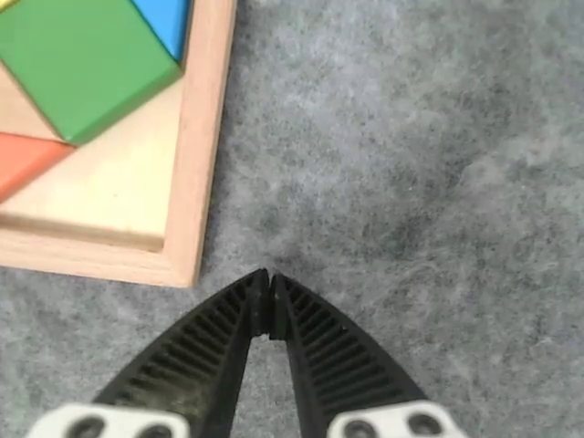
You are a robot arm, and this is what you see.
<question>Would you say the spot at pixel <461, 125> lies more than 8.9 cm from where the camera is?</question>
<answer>yes</answer>
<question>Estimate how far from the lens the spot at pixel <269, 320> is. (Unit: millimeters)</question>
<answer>The depth is 121 mm.</answer>
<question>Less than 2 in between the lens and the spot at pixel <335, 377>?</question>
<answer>no</answer>
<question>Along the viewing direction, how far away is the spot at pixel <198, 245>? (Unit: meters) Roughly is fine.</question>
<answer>It's 0.12 m away.</answer>
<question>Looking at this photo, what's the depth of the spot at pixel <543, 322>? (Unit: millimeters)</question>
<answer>I'd estimate 138 mm.</answer>
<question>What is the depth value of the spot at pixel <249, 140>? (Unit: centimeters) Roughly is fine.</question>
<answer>Roughly 12 cm.</answer>
